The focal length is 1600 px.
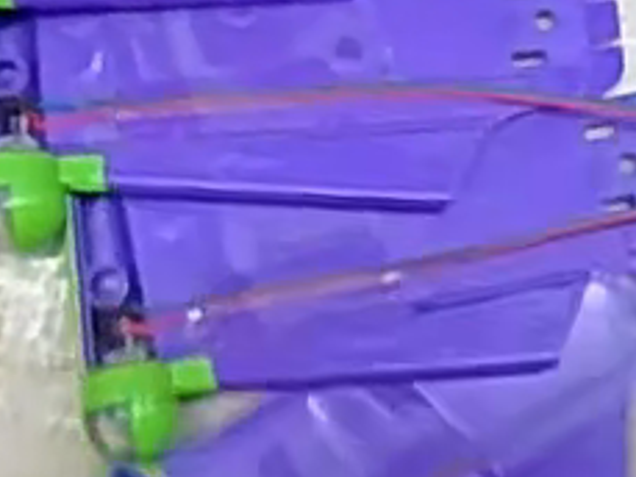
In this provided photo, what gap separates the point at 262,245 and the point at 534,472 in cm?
5.0

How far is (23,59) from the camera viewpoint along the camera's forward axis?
227 mm

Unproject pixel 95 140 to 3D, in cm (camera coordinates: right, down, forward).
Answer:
(-3.0, -1.3, 22.3)

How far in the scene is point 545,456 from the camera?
0.23m

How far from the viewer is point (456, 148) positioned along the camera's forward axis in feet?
0.74

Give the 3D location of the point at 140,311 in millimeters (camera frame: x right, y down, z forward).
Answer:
(-24, 10, 224)

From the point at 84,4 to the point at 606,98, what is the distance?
0.247ft

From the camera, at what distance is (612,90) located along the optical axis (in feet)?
0.76

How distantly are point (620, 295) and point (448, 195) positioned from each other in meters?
0.03

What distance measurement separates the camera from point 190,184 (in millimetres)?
224

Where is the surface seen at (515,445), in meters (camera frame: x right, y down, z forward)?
(0.028, 0.029, 0.227)

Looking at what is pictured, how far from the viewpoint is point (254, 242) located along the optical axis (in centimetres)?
22.5

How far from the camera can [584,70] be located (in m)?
0.23

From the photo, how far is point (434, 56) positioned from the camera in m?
0.23

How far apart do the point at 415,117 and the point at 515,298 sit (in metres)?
0.03

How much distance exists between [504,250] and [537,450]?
2.9cm

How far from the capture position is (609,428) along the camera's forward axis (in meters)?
0.23

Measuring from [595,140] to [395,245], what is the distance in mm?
34
